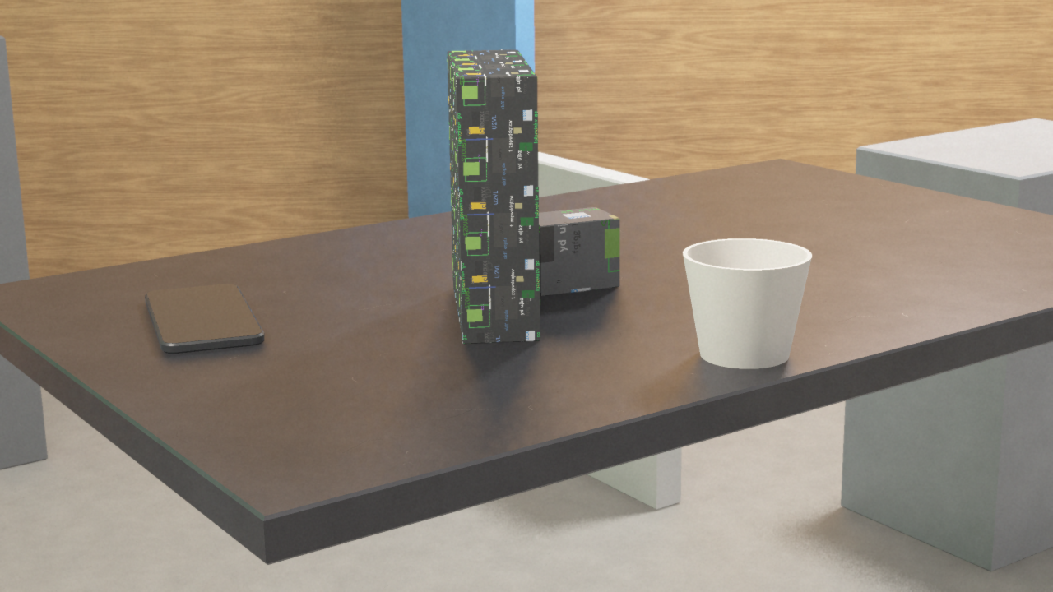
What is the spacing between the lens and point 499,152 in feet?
3.785

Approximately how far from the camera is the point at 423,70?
158.01 inches

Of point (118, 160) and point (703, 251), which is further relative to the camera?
point (118, 160)

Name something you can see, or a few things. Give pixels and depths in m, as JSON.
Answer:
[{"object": "box", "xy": [494, 195], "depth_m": 1.162}]

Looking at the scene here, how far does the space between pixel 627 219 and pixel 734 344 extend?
0.483 metres

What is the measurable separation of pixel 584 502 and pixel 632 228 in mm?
1455

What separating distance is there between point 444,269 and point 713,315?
0.355 m

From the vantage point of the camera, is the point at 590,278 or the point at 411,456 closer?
the point at 411,456

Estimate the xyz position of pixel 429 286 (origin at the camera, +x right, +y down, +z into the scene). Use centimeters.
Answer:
(-8.3, -0.8, 135.0)

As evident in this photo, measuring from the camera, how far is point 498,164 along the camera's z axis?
45.50 inches

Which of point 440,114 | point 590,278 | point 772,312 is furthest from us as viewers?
point 440,114

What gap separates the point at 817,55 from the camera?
4.122 m

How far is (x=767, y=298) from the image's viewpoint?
1.102 metres

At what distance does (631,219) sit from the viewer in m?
1.587

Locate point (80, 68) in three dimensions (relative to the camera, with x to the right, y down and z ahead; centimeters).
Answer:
(-115.7, -58.9, 410.1)

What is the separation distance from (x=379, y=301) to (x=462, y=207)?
178 mm

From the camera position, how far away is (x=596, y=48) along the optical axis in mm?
4108

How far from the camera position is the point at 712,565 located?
2670mm
